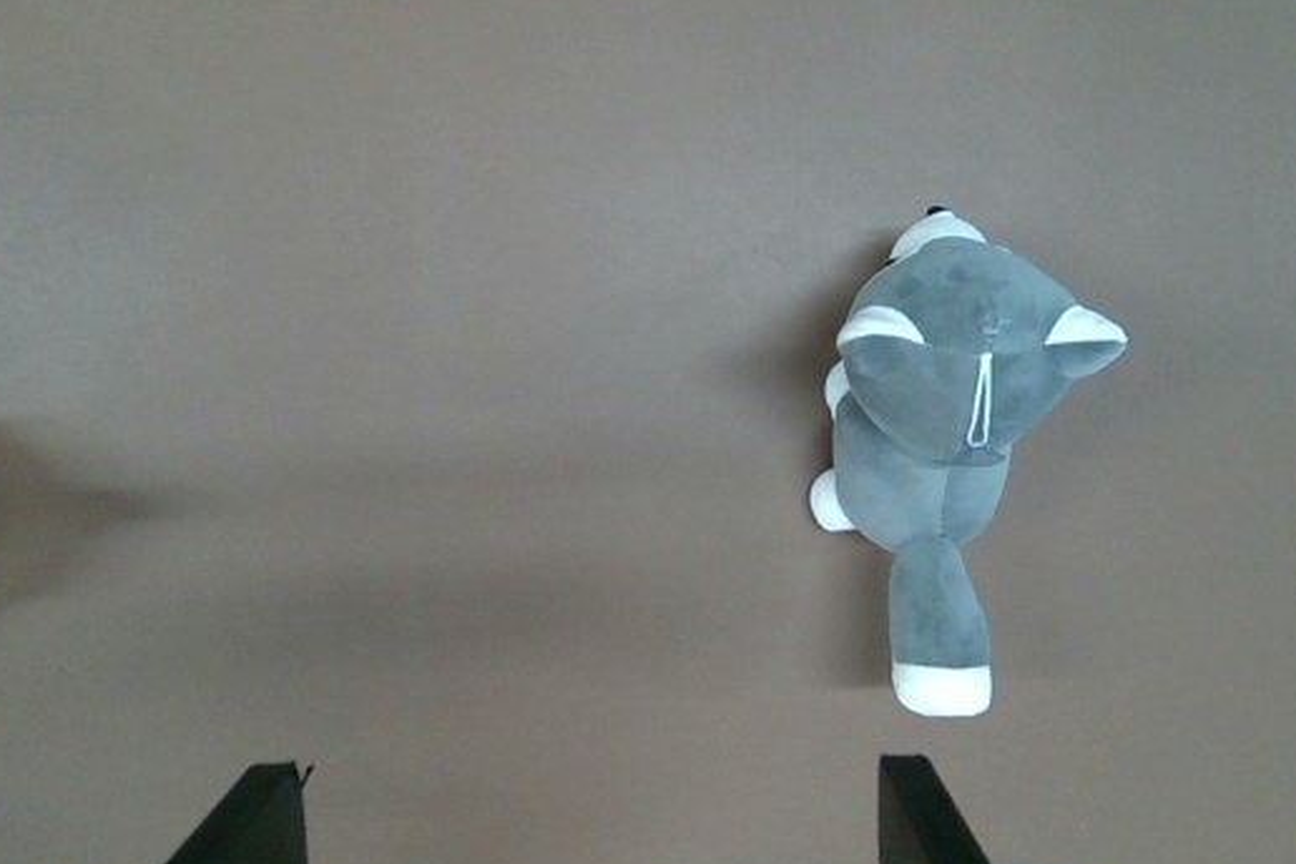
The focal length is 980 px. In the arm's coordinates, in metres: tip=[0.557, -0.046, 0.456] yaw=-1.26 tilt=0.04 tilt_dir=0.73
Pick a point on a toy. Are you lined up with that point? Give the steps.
Toy: at (960, 340)
Where the gripper would land: (644, 454)
Offset right in the picture ≈ 0.154 m
Offset up in the picture ≈ 0.070 m
Picture right, in the arm's axes = (cos(yaw), sin(yaw)) = (cos(-1.26), sin(-1.26)) = (0.306, -0.952)
Picture up, in the arm's axes = (-sin(yaw), cos(yaw)) = (0.952, 0.306)
Move = offset right × picture right + offset up × picture up = 0.154 × (0.306, -0.952) + 0.070 × (0.952, 0.306) = (0.114, -0.125) m
Target = tip + move = (0.557, -0.046) + (0.114, -0.125) = (0.671, -0.171) m
Distance to move = √(0.114² + (-0.125)²) = 0.169 m
Lined up (within 0.02 m)? 0.169 ≥ 0.02, so no
